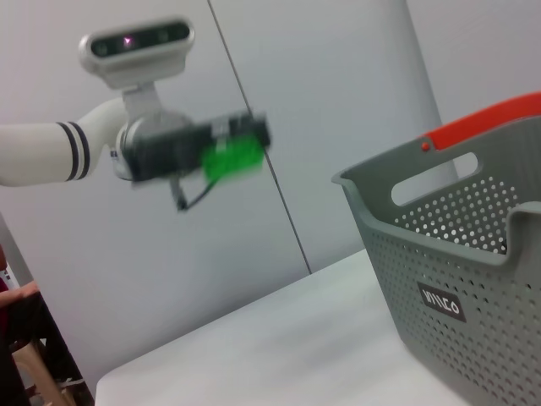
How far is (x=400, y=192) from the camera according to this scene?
2.947ft

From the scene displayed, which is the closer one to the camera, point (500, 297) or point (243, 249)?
point (500, 297)

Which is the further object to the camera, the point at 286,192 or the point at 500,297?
the point at 286,192

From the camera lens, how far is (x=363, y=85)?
0.866 metres

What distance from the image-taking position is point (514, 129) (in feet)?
1.930

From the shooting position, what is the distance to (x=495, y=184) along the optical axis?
0.600 metres

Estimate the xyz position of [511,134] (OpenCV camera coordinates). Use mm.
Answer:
(269, -80, 590)

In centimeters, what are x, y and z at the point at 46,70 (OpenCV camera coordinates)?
(-32.8, -19.2, 74.1)

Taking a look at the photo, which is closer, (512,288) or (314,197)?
(512,288)

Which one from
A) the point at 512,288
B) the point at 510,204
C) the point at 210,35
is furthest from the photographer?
the point at 210,35

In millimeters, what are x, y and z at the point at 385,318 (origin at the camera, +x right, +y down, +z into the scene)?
(133, 138, 624)

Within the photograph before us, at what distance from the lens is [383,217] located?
57.4cm

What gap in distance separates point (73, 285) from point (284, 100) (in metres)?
0.440

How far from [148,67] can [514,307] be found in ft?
1.159

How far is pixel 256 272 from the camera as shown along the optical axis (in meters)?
0.858

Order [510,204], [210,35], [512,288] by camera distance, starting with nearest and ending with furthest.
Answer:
[512,288] < [510,204] < [210,35]

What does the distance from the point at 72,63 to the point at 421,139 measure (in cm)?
50.7

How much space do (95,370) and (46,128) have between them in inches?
17.25

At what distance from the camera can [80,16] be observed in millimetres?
742

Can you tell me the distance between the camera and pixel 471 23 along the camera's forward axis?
72.5cm

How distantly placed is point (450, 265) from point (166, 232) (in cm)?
54.4

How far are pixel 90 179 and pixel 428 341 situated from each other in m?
0.547

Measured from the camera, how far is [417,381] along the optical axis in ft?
1.597
